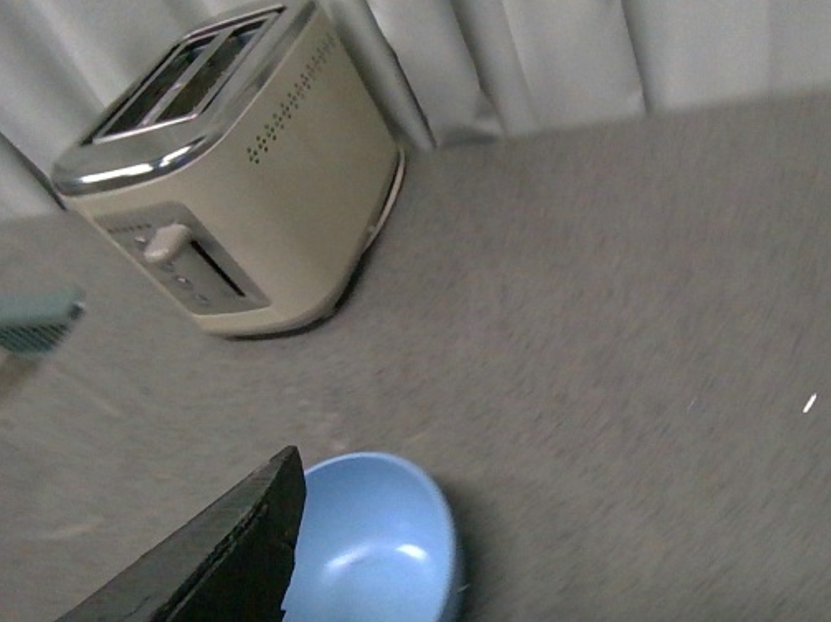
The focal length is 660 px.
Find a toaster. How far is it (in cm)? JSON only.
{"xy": [242, 167], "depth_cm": 44.5}
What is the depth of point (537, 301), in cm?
44.4
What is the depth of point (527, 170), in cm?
52.7
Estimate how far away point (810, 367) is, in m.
0.347
